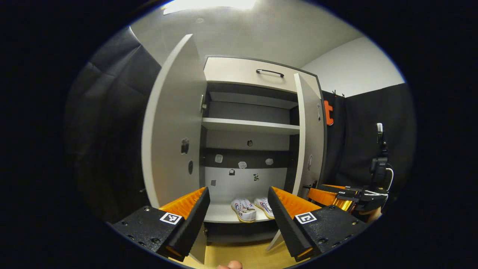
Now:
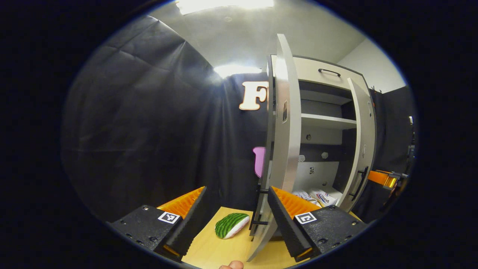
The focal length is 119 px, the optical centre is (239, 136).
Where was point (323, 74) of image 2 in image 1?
[261, 75]
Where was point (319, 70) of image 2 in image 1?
[257, 71]
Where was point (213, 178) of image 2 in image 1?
hidden
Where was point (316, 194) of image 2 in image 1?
[260, 203]
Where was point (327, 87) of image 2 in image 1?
[267, 90]
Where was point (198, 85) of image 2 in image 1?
[145, 89]
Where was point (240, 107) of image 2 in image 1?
hidden
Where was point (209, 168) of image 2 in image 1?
hidden
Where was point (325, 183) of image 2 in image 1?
hidden
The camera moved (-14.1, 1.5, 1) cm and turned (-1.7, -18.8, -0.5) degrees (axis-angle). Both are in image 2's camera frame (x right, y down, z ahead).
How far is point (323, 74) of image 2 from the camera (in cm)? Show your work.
In image 1: (261, 75)
Lens distortion: too large to triangulate
Depth by eye ~ 33.4 cm
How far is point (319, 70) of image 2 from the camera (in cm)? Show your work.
In image 1: (257, 71)
Lens distortion: too large to triangulate
Depth by eye ~ 33.2 cm
